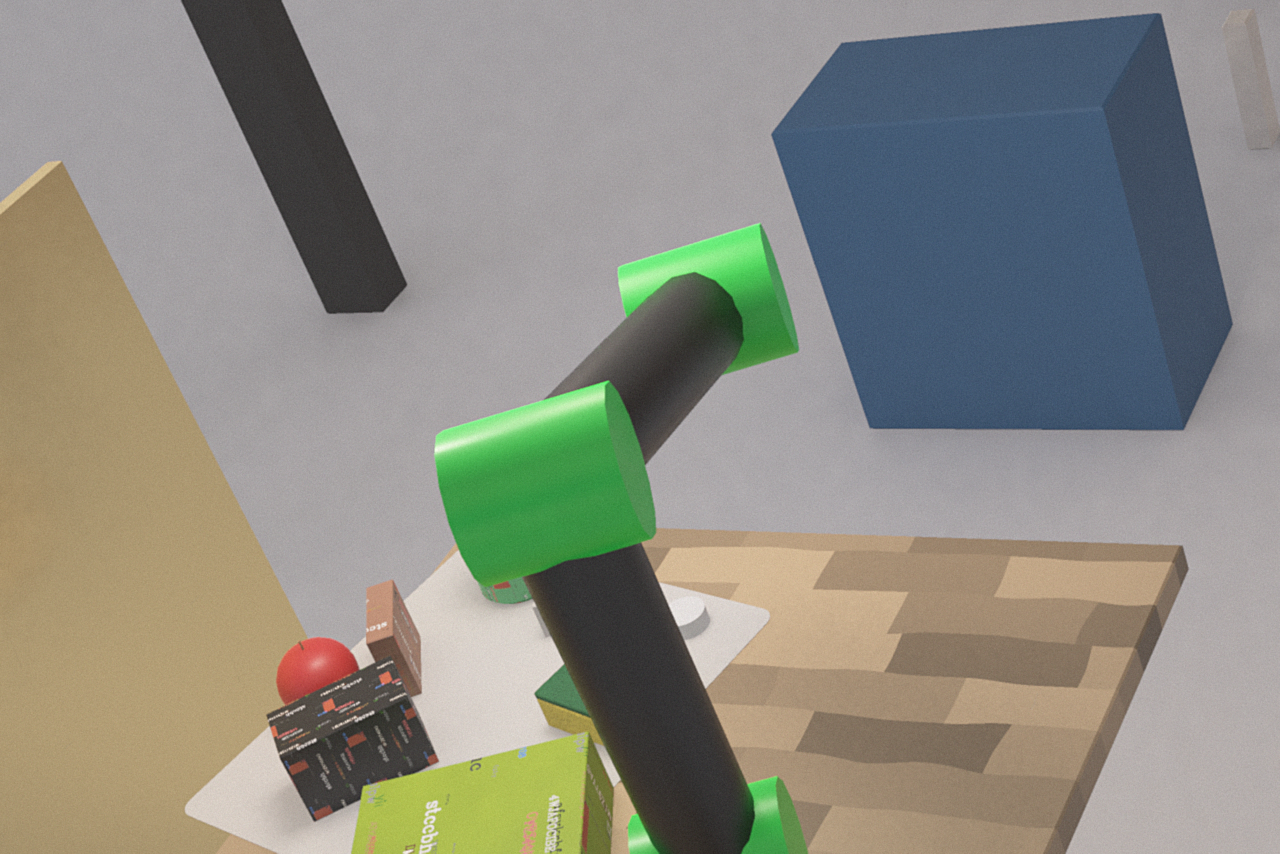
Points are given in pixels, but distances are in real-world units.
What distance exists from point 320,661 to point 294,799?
0.415 ft

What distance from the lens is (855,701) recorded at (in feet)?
6.28

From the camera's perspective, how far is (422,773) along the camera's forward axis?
6.274 feet

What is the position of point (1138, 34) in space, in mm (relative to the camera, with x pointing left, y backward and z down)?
(-680, -3190, -535)

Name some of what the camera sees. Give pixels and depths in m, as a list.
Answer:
- cap (690, 616): 2.053 m

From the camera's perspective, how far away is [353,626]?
360.4cm

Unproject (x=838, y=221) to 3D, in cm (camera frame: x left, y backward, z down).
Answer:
(-28.5, -336.1, -29.5)

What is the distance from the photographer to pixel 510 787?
6.102 ft

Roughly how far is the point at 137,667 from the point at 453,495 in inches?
43.23

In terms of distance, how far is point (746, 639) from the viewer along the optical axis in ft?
6.65

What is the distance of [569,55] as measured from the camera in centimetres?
523.4

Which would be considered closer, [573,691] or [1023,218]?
[573,691]

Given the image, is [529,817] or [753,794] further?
[529,817]

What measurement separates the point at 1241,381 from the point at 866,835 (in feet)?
5.83

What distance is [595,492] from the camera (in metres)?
1.37

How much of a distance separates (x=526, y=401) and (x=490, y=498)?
262.9 cm

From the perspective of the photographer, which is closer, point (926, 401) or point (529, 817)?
point (529, 817)

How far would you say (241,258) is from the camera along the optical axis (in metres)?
4.90
